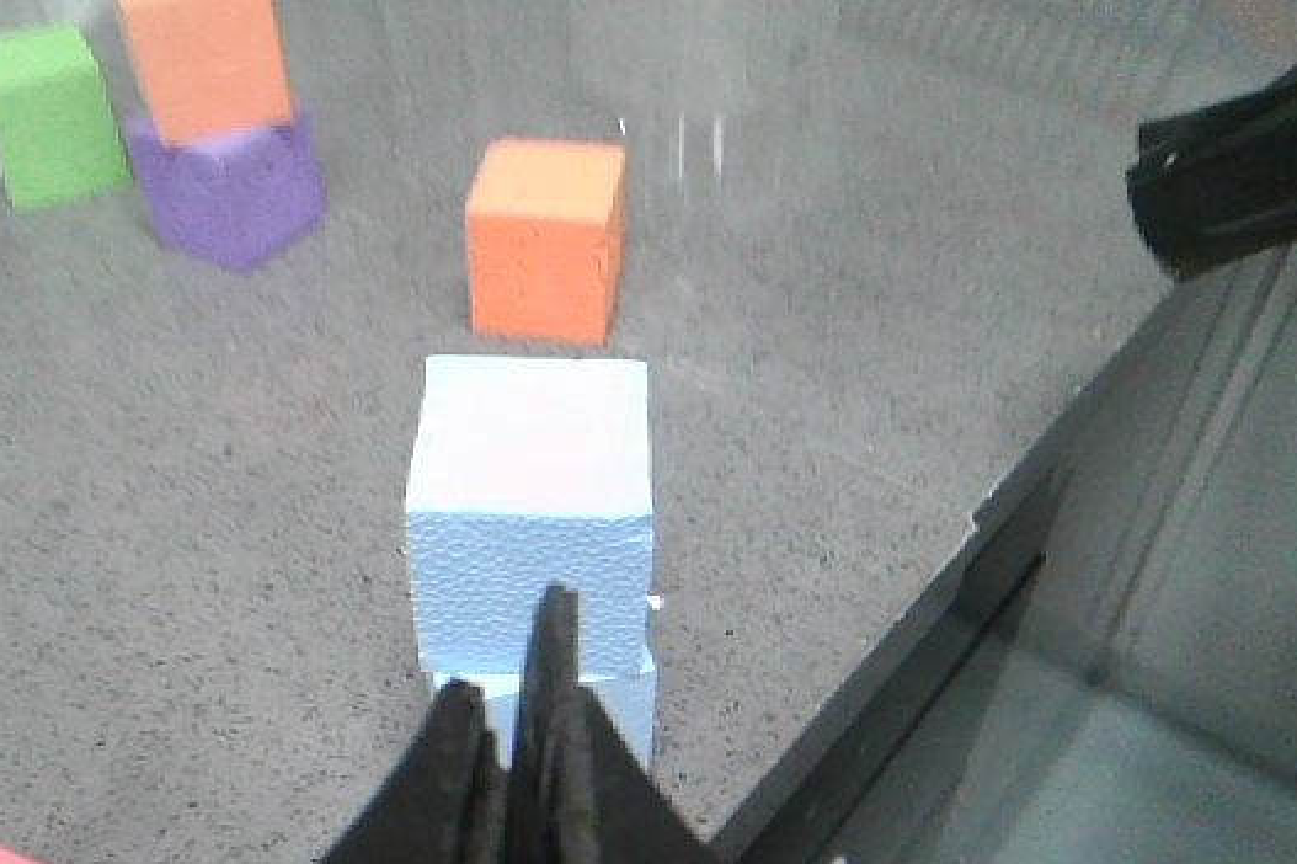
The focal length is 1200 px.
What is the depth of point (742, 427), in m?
0.48
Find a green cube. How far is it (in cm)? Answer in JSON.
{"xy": [38, 82], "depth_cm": 58.6}
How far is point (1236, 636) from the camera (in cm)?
130.7
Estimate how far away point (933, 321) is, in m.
0.53
